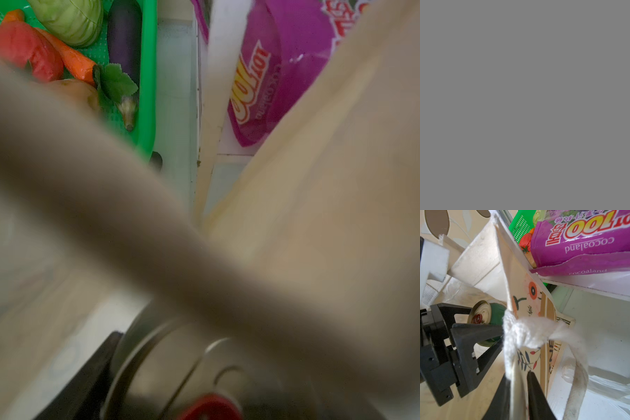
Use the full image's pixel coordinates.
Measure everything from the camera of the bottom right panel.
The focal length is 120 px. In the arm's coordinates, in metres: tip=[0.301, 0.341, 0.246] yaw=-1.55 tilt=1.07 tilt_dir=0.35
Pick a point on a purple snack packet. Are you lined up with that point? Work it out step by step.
Purple snack packet: pixel (601, 243)
Where the gripper would land if lowered vertically: (569, 380)
Offset right in the picture ≈ 0.090 m
Offset up in the picture ≈ 0.106 m
Picture right, in the arm's axes = (cos(yaw), sin(yaw)) = (cos(-1.55), sin(-1.55)) = (0.021, -1.000)
Picture up, in the arm's axes = (-sin(yaw), cos(yaw)) = (1.000, 0.021)
Move = offset right × picture right + offset up × picture up = 0.090 × (0.021, -1.000) + 0.106 × (1.000, 0.021) = (0.108, -0.088) m
New position = tip + move = (0.301, 0.341) + (0.108, -0.088) = (0.409, 0.253) m
Distance to move = √(0.108² + (-0.088)²) = 0.139 m
Lined up (within 0.02 m)? 0.139 ≥ 0.02, so no
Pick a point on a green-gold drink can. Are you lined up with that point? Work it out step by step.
Green-gold drink can: pixel (486, 315)
Where the gripper would land if lowered vertically: (569, 380)
Offset right in the picture ≈ -0.056 m
Offset up in the picture ≈ 0.075 m
Picture right, in the arm's axes = (cos(yaw), sin(yaw)) = (cos(-1.55), sin(-1.55)) = (0.021, -1.000)
Picture up, in the arm's axes = (-sin(yaw), cos(yaw)) = (1.000, 0.021)
Move = offset right × picture right + offset up × picture up = -0.056 × (0.021, -1.000) + 0.075 × (1.000, 0.021) = (0.074, 0.058) m
New position = tip + move = (0.301, 0.341) + (0.074, 0.058) = (0.375, 0.399) m
Distance to move = √(0.074² + 0.058²) = 0.094 m
Lined up (within 0.02 m)? 0.094 ≥ 0.02, so no
